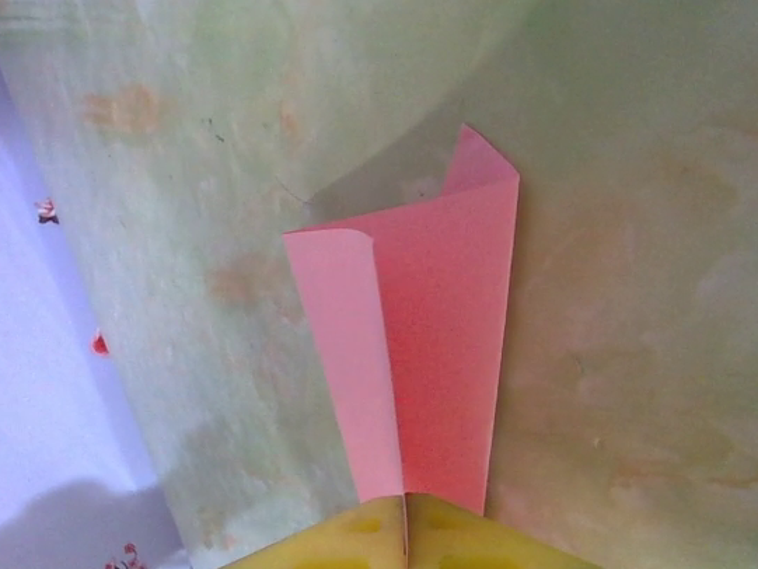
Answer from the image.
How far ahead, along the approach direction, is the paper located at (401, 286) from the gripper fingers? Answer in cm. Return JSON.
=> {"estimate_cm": 2.7}
